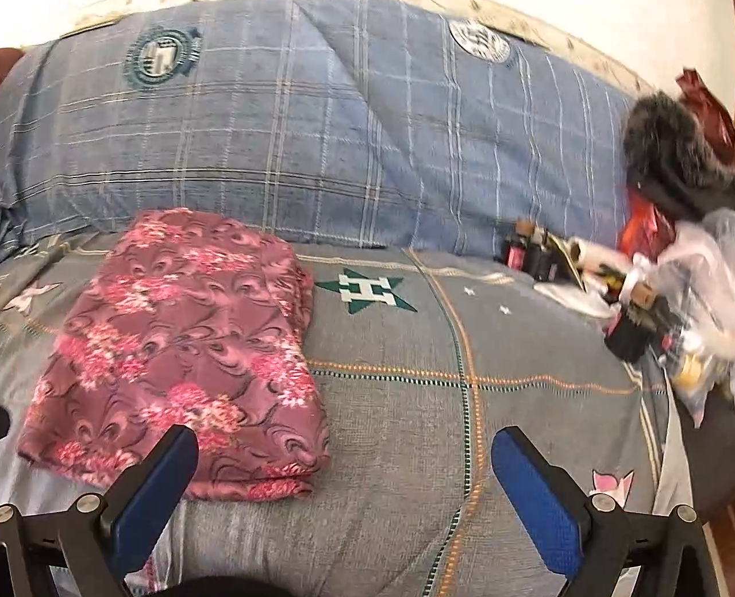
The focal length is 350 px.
The segment joining the folded cloth at [180, 357] and the bed at [450, 419] has a length of 198 millimeters.
The spot at pixel [419, 236] and the spot at pixel [184, 251] are 356 millimeters apart.
Checking the bed at [450, 419] against the folded cloth at [180, 357], the farther from the camera turns out to be the bed.
The scene depth at the spot at pixel [281, 251] is 338 millimeters.
From the lens, the spot at pixel [184, 251] is about 307 millimeters away.
